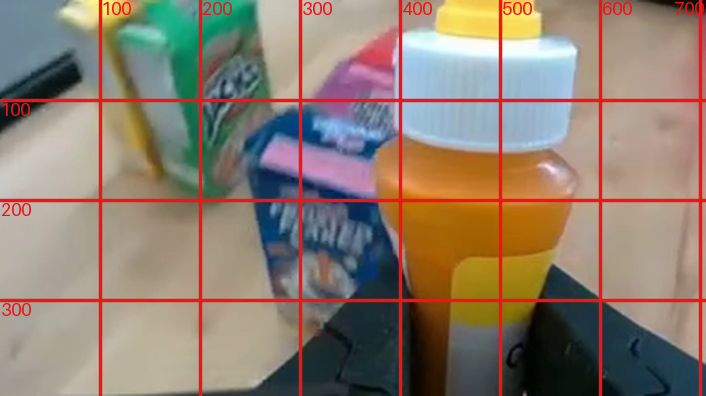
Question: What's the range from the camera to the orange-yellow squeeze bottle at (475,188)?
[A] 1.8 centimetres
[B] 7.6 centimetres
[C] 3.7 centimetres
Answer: [B]

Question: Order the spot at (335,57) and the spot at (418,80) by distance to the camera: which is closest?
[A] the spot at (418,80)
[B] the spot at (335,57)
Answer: [A]

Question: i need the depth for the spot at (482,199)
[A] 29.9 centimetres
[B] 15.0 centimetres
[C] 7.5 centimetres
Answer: [C]

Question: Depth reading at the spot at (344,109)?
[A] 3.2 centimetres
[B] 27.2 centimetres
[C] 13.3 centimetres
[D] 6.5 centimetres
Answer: [B]

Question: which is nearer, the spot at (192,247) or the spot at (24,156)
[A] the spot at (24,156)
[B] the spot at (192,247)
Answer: [B]

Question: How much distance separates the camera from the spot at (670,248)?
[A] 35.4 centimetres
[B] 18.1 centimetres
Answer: [A]

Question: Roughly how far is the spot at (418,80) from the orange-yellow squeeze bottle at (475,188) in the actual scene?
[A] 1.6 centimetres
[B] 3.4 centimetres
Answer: [A]

